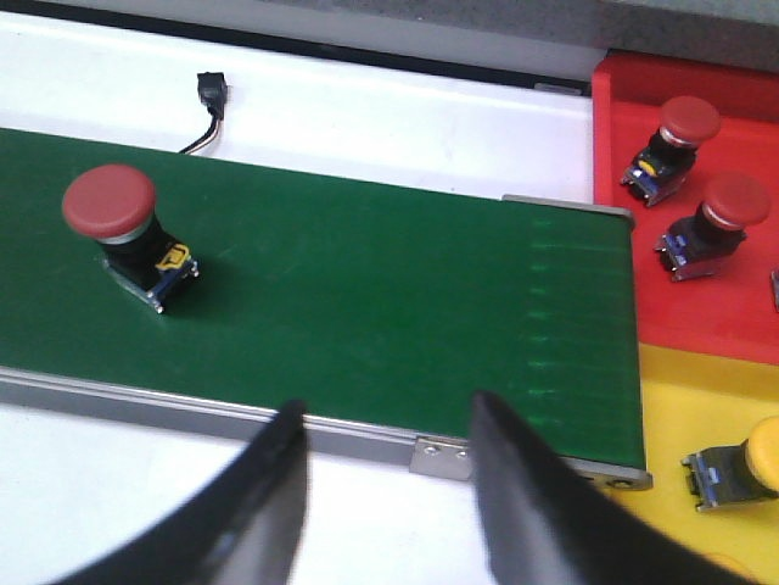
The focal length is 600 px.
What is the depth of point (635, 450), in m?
0.288
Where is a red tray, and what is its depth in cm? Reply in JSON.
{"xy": [723, 313], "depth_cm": 39.9}
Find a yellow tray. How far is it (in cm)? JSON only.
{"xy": [704, 401], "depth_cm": 37.0}
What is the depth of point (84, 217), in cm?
25.4
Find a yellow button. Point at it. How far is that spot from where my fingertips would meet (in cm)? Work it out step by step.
Where the fingertips would meet: at (400, 443), depth ≈ 11.7 cm
Yellow button: at (763, 438), depth ≈ 28.5 cm
Ahead = object depth − fingertip depth = 28.5 − 11.7 = 16.8 cm
Right of the fingertips ≈ 17.5 cm
Down from the fingertips ≈ 4.3 cm
Distance = √(ahead² + right² + down²) = √(16.8² + 17.5² + 4.3²) = 24.6 cm
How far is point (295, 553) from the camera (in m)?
0.065
